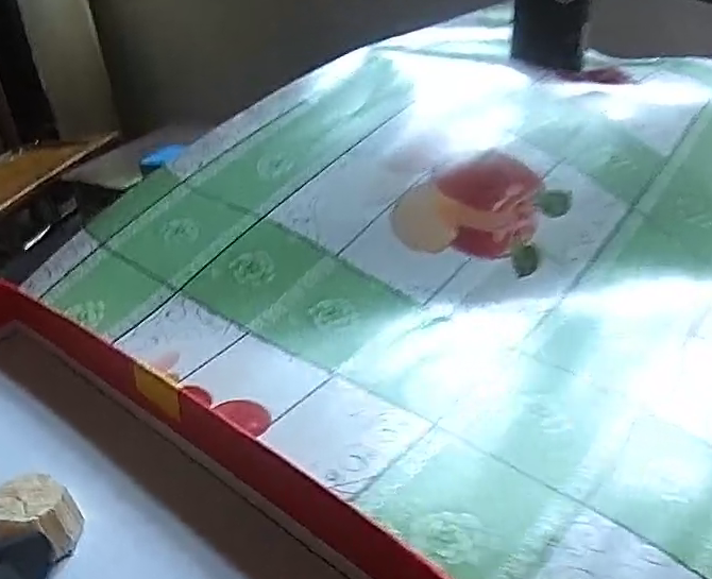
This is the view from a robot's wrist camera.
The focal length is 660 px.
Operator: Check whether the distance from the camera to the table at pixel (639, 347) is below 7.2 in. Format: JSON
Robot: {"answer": false}
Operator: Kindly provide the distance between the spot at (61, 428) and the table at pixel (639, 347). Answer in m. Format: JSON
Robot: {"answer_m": 0.24}
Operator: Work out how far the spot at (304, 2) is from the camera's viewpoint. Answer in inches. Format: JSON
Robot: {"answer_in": 59}
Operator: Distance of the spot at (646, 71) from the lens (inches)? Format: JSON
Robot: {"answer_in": 18}
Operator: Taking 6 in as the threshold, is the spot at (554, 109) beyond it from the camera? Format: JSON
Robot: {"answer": true}
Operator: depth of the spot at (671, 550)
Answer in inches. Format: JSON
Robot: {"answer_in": 7}
